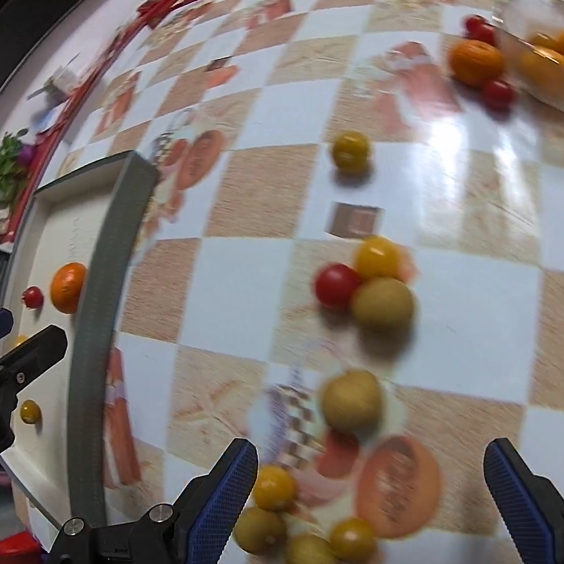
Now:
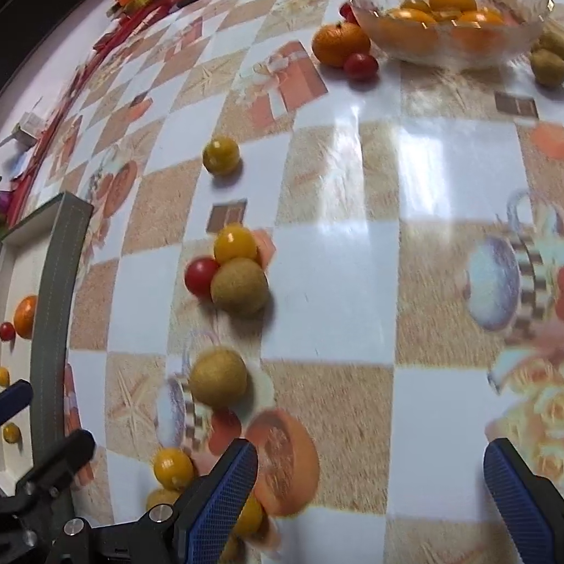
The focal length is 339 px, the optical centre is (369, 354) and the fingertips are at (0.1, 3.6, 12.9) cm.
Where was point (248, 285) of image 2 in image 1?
[405, 310]
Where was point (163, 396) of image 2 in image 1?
[259, 406]
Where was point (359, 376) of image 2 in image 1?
[494, 412]
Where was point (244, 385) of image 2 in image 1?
[375, 409]
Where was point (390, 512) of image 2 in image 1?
[498, 535]
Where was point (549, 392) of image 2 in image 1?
out of view
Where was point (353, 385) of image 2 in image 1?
[486, 419]
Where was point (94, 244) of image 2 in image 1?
[162, 217]
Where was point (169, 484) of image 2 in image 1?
[267, 505]
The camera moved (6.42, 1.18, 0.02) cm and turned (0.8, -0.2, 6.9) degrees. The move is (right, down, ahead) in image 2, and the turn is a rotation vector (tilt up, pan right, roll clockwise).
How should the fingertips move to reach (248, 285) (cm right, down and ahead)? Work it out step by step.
In image 1: (405, 310)
Lens distortion: small
Corrected for the turn = (405, 310) rotated by (-0.8, 0.2, -6.9) degrees = (401, 311)
Parallax in x = 401 − 248 = 153 px
Pixels from centre = 401 − 369 = 32 px
Depth = (focal length × move right − pixels from centre × move ahead) ÷ parallax = (339 × 6.42 − 32 × 0.02) ÷ 153 = (2176.38 − 0.64) ÷ 153 = 2175.74 ÷ 153 = 14.2 cm
Right of the camera ≈ -5.4 cm
Down from the camera ≈ -3.1 cm
Offset = (right, down, depth) − fingertips = (-5.4, -3.1, 14.2) − (0.1, 3.6, 12.9) = (-5.5, -6.7, 1.3) cm
Between the fingers? no
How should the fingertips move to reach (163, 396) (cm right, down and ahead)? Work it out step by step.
In image 1: (259, 406)
Lens distortion: too large to triangulate
Depth by eye ≈ 16.5 cm
Right of the camera ≈ -11.6 cm
Down from the camera ≈ 2.4 cm
Offset = (right, down, depth) − fingertips = (-11.6, 2.4, 16.5) − (0.1, 3.6, 12.9) = (-11.7, -1.2, 3.6) cm
Between the fingers? no
